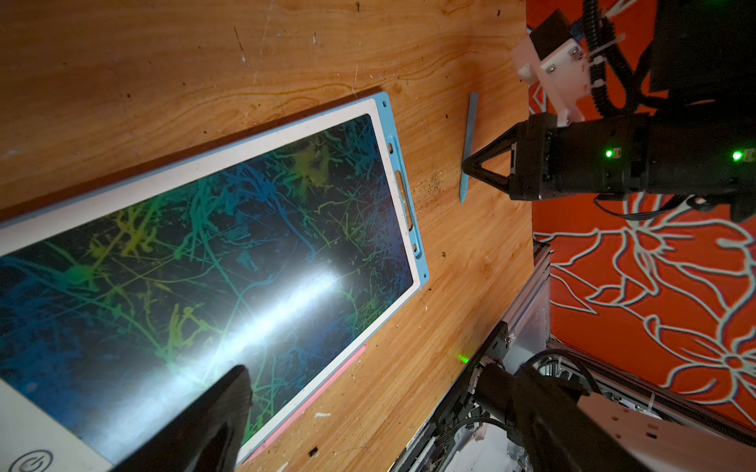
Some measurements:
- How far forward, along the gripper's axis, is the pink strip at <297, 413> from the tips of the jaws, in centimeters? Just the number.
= 7
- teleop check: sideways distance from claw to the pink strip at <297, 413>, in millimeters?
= 69 to the left
